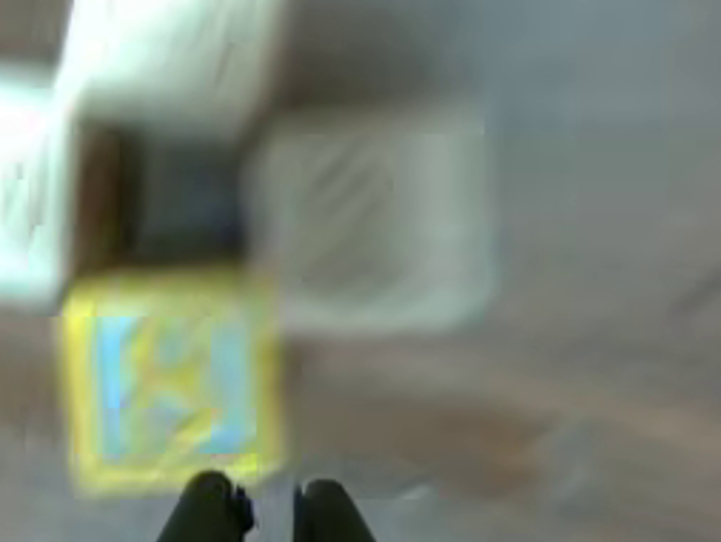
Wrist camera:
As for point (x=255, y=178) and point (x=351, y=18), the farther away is point (x=351, y=18).
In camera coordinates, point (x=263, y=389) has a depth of 0.136 m.
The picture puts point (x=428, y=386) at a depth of 0.168 m.
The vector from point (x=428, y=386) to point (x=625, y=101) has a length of 0.060 m.
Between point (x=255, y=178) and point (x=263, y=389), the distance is 0.031 m.
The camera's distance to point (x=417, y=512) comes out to 0.172 m.
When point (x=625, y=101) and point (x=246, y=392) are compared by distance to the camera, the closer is point (x=246, y=392).
